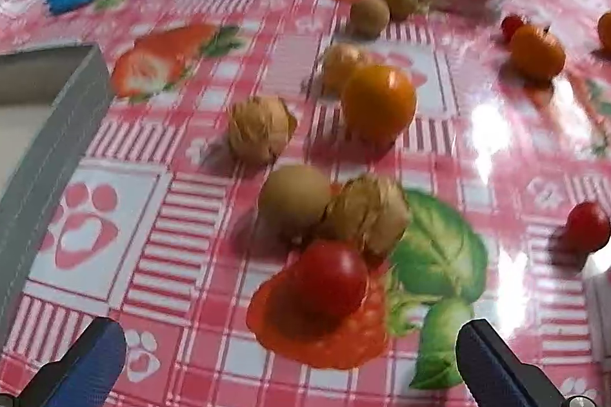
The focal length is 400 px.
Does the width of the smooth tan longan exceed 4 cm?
no
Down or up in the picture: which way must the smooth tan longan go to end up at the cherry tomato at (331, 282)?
down
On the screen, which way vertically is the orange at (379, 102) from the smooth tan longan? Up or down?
up
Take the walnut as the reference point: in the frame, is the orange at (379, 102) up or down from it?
up
